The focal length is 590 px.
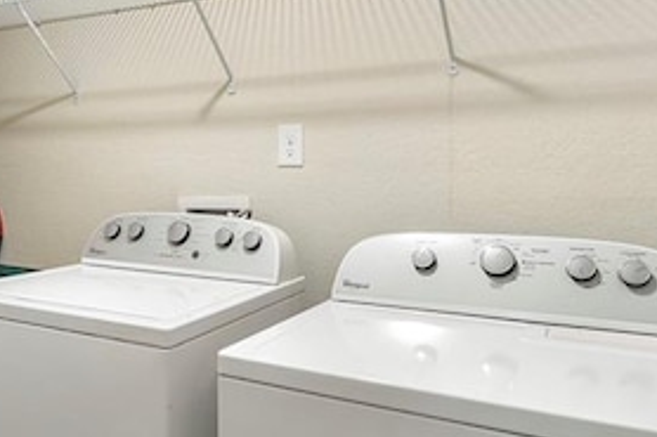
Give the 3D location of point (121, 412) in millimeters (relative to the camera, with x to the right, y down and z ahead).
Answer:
(-392, 359, 1067)

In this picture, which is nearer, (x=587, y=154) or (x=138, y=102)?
(x=587, y=154)

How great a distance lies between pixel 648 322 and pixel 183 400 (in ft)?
2.94

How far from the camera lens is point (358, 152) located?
5.59 feet

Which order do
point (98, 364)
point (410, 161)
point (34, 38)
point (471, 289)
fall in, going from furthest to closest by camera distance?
point (34, 38) > point (410, 161) > point (471, 289) > point (98, 364)

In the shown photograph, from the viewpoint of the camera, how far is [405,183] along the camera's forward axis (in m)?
1.67

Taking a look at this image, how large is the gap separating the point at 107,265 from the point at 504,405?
126 centimetres

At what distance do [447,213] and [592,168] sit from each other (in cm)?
34

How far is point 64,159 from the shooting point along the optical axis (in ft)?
6.71

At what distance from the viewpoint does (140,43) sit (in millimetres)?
1923

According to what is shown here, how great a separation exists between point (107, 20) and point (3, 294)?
1130mm

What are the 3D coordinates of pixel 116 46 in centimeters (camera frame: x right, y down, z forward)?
(-76, -62, 196)

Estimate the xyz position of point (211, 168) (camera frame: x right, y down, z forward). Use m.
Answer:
(-0.39, -0.16, 1.85)

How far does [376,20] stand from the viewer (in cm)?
167

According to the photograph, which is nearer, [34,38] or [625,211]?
[625,211]

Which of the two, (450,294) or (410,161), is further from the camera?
(410,161)

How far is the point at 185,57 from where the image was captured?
6.10 feet

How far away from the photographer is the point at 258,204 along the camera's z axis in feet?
5.90

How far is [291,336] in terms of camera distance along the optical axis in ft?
3.73

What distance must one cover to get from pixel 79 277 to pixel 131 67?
784 mm

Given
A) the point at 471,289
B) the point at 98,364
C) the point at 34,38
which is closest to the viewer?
the point at 98,364

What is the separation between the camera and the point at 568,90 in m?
1.55

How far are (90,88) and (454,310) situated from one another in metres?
1.45
